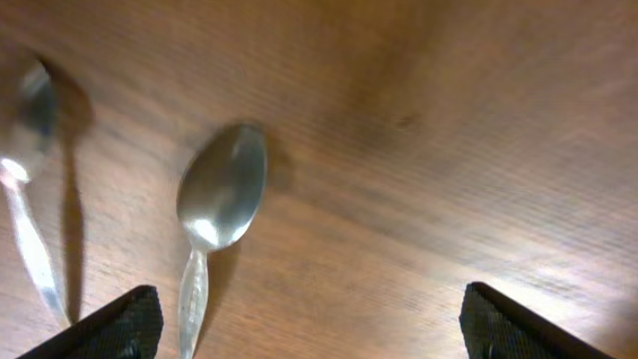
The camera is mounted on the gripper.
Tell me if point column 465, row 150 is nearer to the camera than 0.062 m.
No.

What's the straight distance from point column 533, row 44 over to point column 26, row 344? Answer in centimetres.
26.4 cm.

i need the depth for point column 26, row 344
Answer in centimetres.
19.2 cm.

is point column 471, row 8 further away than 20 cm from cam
No.

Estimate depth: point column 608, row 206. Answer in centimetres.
11.8 cm.

